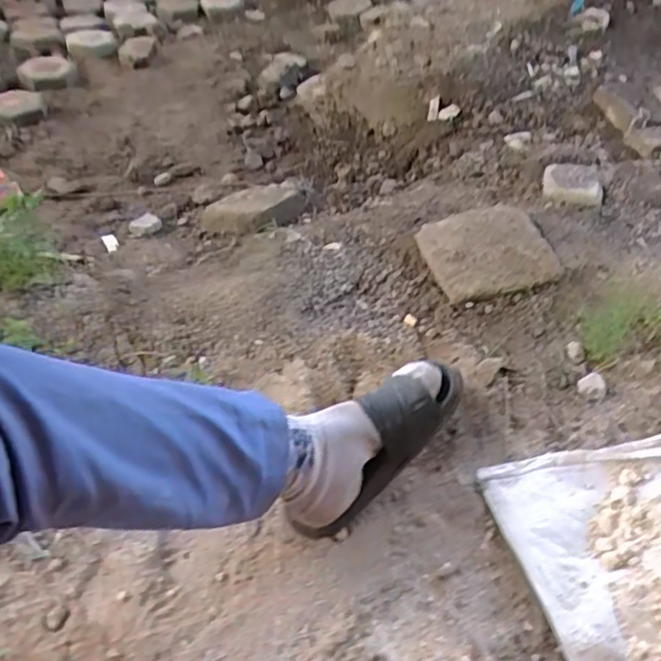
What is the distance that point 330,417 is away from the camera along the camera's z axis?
2.362 ft

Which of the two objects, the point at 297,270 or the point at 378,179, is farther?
the point at 378,179

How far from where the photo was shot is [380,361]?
922 mm

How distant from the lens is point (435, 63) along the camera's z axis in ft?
6.04

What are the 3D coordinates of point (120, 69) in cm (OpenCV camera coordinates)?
(-79.4, -98.6, 227.3)

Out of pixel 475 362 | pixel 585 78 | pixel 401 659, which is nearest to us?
pixel 401 659

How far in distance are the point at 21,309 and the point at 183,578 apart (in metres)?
0.55

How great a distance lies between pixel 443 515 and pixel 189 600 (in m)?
0.32

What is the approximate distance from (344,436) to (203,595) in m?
0.24

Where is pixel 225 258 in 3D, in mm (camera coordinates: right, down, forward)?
(-221, -153, 1271)

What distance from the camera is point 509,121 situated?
5.140ft

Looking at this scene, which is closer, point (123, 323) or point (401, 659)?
point (401, 659)

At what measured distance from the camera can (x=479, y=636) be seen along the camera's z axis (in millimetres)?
637

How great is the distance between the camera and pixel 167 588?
2.290ft

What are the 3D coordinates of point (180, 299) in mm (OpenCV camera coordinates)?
(-262, -54, 1048)

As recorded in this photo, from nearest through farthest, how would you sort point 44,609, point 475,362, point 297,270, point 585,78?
point 44,609 < point 475,362 < point 297,270 < point 585,78

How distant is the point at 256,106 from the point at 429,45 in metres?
0.80

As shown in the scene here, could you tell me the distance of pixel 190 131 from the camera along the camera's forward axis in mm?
2091

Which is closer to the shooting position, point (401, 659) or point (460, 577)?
point (401, 659)

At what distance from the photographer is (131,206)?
5.817 ft

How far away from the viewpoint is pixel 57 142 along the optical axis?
192.0cm

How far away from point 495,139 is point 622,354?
81.2 cm

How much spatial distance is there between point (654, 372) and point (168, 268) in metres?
0.98
